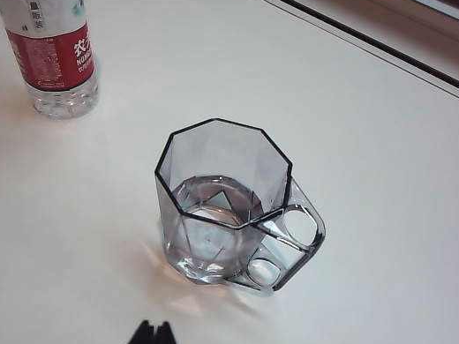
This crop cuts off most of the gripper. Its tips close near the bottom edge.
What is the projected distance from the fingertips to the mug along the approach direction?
Around 0.191 metres forward.

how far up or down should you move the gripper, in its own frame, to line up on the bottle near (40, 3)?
Move 0.041 metres up.

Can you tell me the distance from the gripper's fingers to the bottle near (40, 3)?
Close to 0.267 metres.

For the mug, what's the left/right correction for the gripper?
Probably 0.030 metres right.

